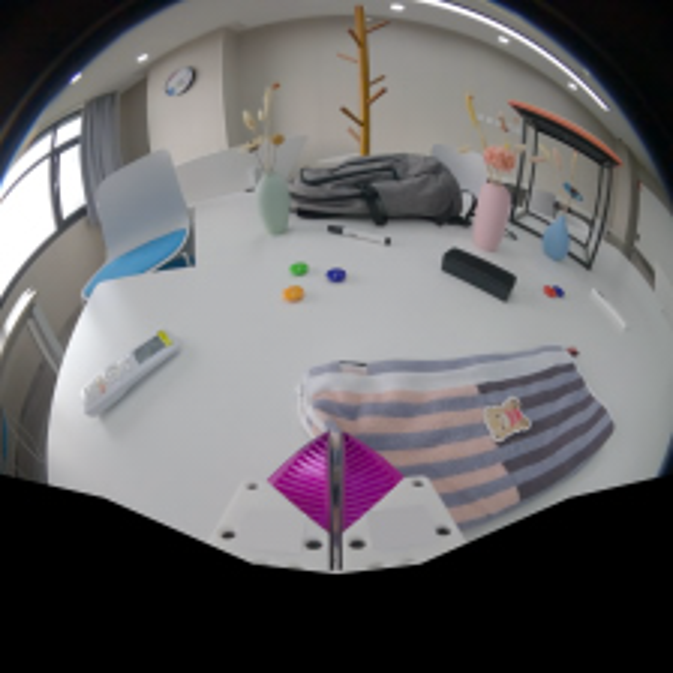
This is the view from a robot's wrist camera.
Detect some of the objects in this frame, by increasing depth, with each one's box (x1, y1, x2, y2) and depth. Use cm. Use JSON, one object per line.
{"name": "striped drawstring bag", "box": [297, 346, 613, 529], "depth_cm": 19.2}
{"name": "orange candy", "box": [282, 285, 303, 303], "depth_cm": 35.6}
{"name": "blue candy", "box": [324, 267, 346, 282], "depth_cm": 39.0}
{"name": "green candy", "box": [288, 261, 309, 276], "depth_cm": 40.8}
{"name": "pink vase", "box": [472, 183, 511, 252], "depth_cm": 41.7}
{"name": "green vase", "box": [255, 171, 291, 234], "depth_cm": 47.3}
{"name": "gray backpack", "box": [288, 153, 469, 225], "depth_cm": 52.4}
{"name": "white chair", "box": [81, 150, 189, 300], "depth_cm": 72.4}
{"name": "white chair", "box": [177, 147, 258, 207], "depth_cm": 117.7}
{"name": "white chair", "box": [273, 135, 306, 183], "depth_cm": 120.2}
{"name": "white chair", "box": [433, 144, 487, 216], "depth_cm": 121.7}

